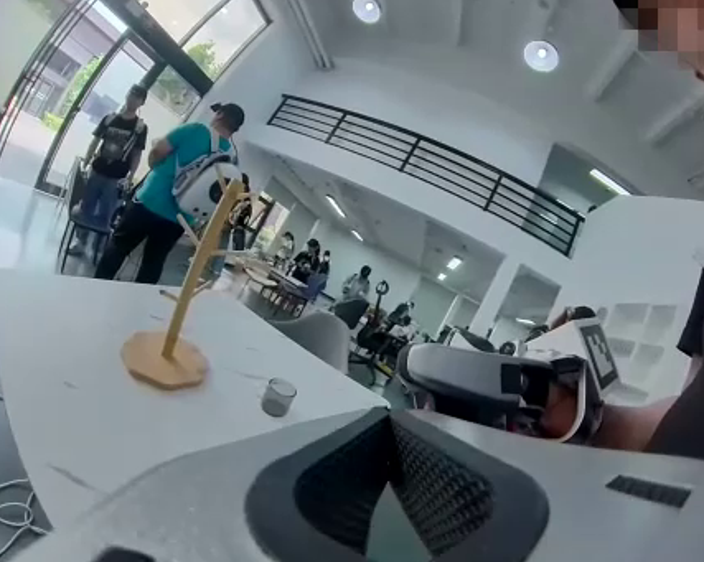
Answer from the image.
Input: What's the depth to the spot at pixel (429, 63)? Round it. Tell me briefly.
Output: Roughly 12 feet.
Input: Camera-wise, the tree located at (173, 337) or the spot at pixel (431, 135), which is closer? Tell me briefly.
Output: The tree located at (173, 337) is in front.
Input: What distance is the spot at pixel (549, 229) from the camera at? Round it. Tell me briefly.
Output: Its depth is about 11 feet.
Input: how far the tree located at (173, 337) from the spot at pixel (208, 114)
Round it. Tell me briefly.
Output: That's roughly 15 feet.
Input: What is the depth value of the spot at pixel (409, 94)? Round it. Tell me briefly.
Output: Approximately 13 feet.
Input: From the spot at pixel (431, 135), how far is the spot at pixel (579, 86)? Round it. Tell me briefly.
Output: roughly 9 feet
